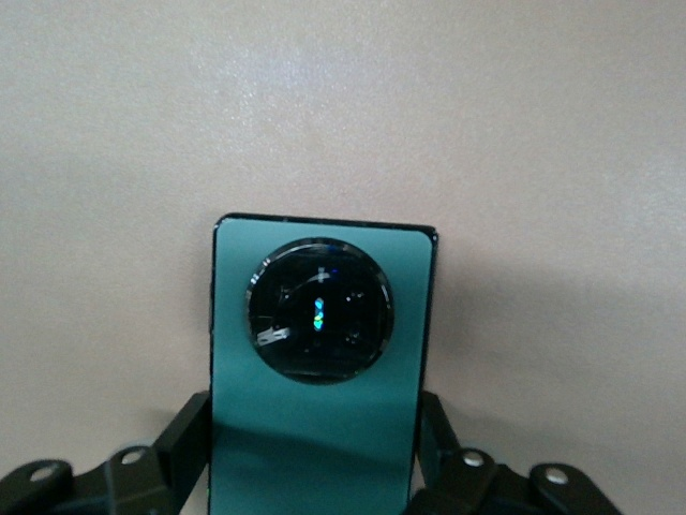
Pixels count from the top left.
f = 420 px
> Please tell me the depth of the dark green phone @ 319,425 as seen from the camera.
I'd estimate 0.138 m.
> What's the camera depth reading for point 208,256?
0.145 m.
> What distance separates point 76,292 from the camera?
Approximately 0.148 m.
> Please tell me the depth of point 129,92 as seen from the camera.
Point 129,92 sits about 0.138 m away.
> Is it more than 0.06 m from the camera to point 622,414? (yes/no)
yes
